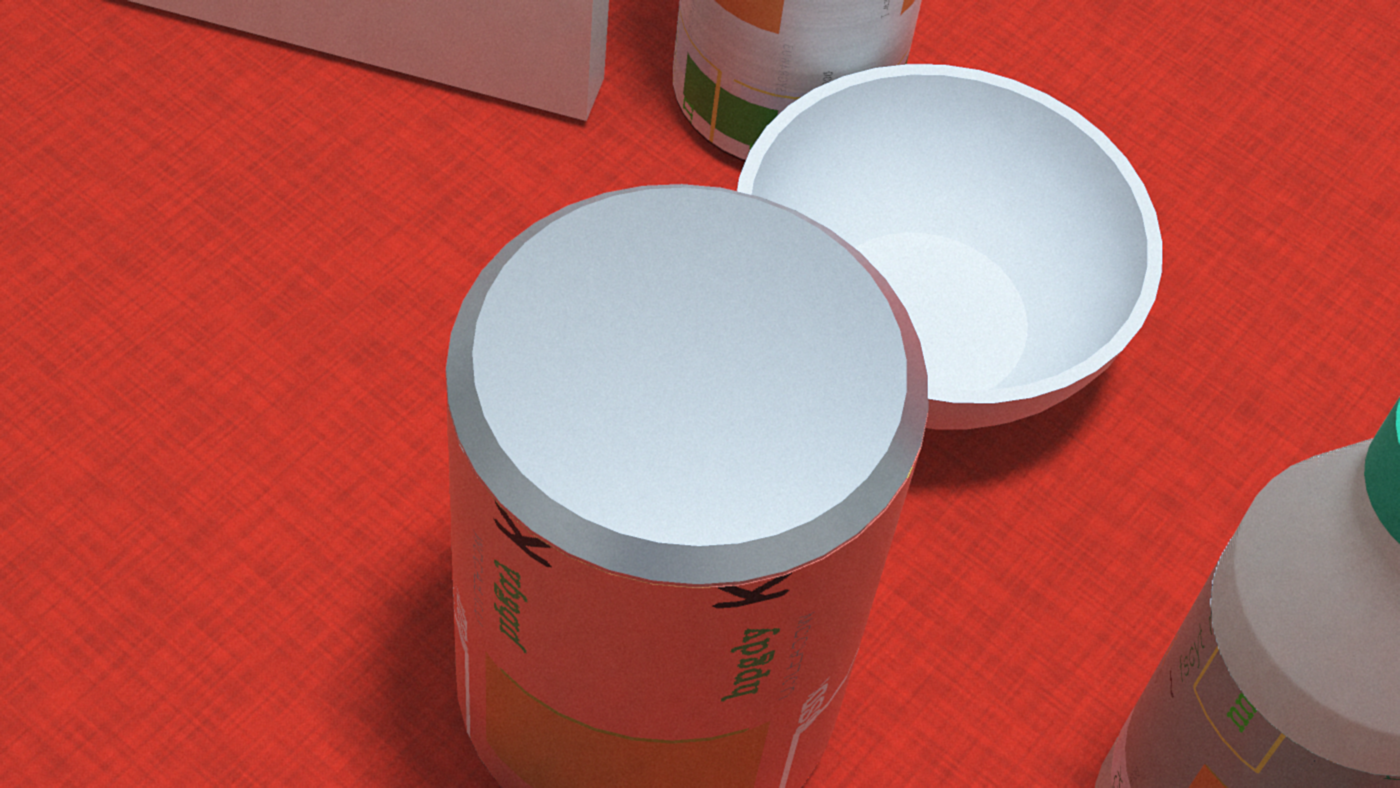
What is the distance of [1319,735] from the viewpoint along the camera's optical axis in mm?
320

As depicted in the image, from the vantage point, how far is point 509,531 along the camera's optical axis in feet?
1.023

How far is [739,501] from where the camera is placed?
1.006 ft

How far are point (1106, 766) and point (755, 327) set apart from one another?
12.9 centimetres

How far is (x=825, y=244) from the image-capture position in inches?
13.17

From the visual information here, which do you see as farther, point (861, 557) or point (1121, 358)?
point (1121, 358)

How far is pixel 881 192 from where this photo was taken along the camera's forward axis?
0.471 metres

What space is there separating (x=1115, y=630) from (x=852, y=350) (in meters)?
0.131

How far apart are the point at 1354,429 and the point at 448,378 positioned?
0.228 metres

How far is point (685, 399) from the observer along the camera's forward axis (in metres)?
0.316

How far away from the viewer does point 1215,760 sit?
344mm

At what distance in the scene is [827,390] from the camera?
1.046ft

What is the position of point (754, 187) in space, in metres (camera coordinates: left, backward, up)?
(-0.011, -0.439, 0.043)

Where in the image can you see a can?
(672, 489)

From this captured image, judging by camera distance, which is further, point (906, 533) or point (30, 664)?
point (906, 533)

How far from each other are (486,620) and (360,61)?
7.50 inches

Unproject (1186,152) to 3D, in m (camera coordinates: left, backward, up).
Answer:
(-0.115, -0.499, 0.057)

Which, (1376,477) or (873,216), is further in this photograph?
(873,216)
